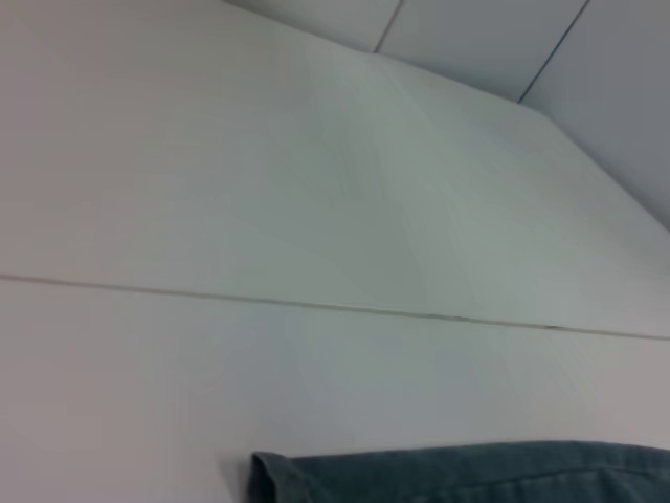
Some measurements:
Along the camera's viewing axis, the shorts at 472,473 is 368 mm out.
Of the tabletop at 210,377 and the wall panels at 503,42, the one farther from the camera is the wall panels.
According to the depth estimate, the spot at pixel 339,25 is 951 mm from the camera.
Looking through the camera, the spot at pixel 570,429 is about 460 mm away.
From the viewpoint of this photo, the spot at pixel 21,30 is 552 mm away.
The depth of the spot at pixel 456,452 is 374 mm.
